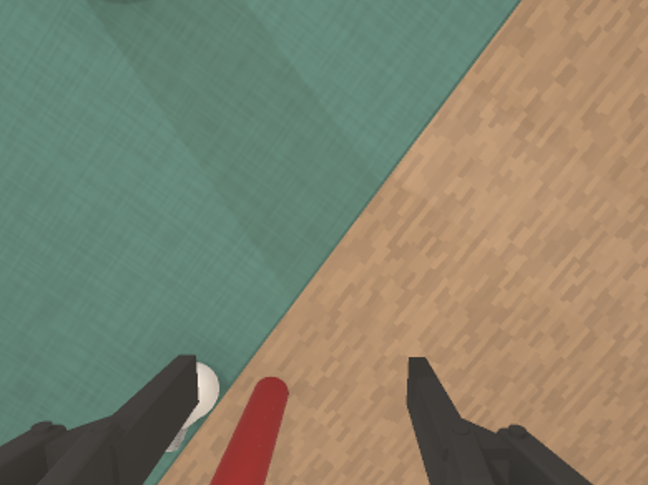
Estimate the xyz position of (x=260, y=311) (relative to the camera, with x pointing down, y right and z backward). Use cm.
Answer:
(4.3, -3.9, -25.2)

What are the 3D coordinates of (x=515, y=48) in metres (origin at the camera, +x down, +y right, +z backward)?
(-0.435, 0.435, -0.915)

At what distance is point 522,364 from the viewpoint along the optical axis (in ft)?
3.24

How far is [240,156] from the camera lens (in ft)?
0.80

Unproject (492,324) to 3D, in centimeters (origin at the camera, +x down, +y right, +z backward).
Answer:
(20.8, 42.7, -98.1)

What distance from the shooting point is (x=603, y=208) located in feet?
3.08

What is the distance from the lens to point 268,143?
0.24 m

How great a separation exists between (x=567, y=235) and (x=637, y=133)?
27.8cm

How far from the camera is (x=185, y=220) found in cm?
24.9

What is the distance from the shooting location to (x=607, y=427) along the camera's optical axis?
995 mm

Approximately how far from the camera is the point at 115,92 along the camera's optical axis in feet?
0.80

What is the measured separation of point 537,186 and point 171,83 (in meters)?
0.92

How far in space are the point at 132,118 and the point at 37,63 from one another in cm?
5.7

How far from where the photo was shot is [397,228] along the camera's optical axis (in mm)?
968

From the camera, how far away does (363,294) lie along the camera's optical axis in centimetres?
98.9
